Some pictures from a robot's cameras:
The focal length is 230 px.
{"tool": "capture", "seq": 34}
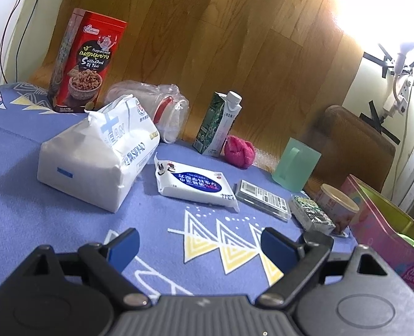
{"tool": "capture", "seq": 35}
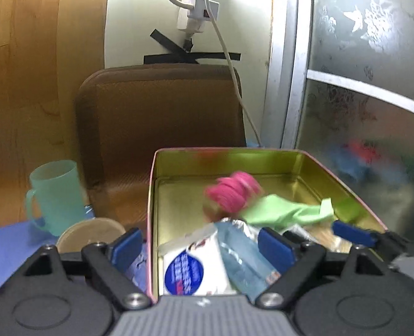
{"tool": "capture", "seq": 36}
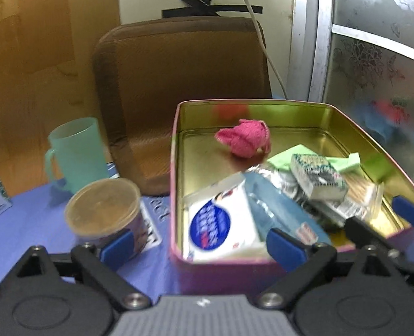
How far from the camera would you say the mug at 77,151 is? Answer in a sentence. In camera coordinates, the mug at 77,151 has a depth of 28.2 centimetres.
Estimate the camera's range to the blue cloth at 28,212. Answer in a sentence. The blue cloth at 28,212 has a depth from the camera of 27.3 centimetres.
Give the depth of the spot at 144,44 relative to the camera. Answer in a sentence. The distance between the lens and the spot at 144,44 is 33.7 centimetres.
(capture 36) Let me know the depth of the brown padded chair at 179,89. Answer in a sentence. The image puts the brown padded chair at 179,89 at a depth of 40.5 centimetres.
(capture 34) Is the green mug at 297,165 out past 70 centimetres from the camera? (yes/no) No
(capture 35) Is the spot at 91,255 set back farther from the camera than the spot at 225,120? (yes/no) No
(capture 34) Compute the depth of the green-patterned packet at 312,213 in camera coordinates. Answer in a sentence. Along the camera's viewing axis, the green-patterned packet at 312,213 is 31.0 centimetres out.
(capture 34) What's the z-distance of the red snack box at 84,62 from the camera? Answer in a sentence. Relative to the camera, the red snack box at 84,62 sits at a depth of 31.7 centimetres.
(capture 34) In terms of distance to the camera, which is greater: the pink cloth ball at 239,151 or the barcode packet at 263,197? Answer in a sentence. Checking the pink cloth ball at 239,151 against the barcode packet at 263,197, the farther from the camera turns out to be the pink cloth ball.
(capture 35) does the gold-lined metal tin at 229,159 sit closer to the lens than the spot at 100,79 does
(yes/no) No
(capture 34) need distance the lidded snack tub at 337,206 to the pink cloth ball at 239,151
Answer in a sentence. The real-world distance between the lidded snack tub at 337,206 and the pink cloth ball at 239,151 is approximately 20.6 centimetres.
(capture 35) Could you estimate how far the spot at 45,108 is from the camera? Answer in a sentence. In camera coordinates, the spot at 45,108 has a depth of 31.7 centimetres.
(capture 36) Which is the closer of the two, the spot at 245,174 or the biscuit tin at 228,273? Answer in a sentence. Of the spot at 245,174 and the biscuit tin at 228,273, the one in front from the camera's view is the biscuit tin at 228,273.
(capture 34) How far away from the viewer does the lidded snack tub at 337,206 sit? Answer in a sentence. The camera is separated from the lidded snack tub at 337,206 by 32.5 centimetres.
